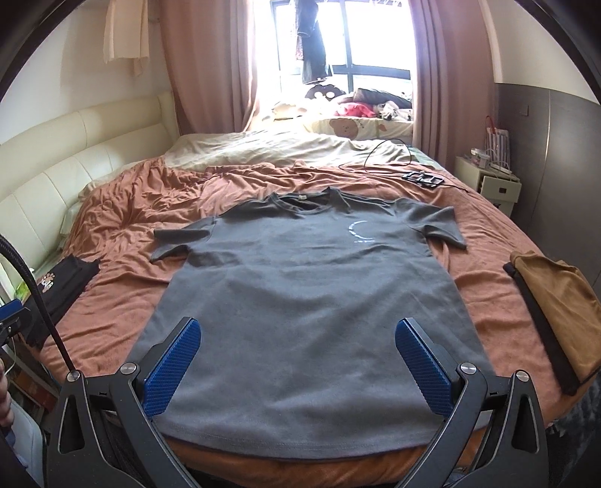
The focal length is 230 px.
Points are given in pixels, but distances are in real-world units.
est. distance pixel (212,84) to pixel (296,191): 138.6 cm
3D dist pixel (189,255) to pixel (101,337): 29.5 cm
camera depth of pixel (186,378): 27.7 cm
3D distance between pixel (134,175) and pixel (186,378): 111.1 cm
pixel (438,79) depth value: 109.3 cm
